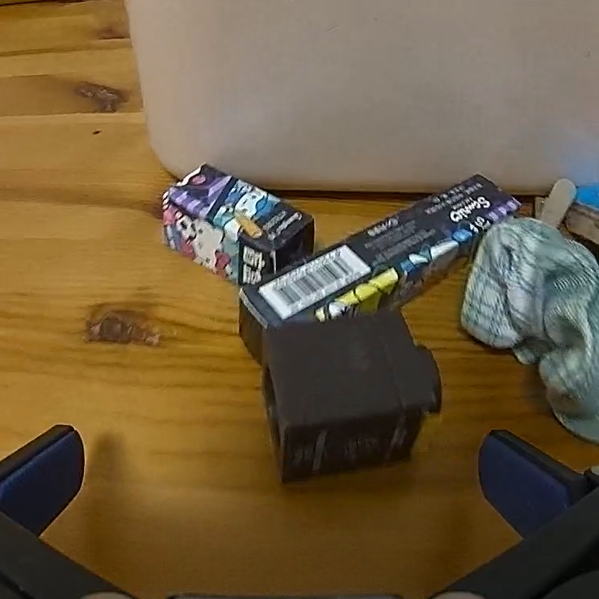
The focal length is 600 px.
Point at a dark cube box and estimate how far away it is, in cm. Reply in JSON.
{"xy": [352, 390], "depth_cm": 14.7}
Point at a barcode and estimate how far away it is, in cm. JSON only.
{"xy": [329, 274], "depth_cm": 18.4}
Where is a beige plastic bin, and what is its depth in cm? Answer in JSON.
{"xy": [338, 22], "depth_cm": 18.0}
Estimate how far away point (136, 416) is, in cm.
17.4
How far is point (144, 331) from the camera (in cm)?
19.7
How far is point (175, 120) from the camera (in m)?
0.220
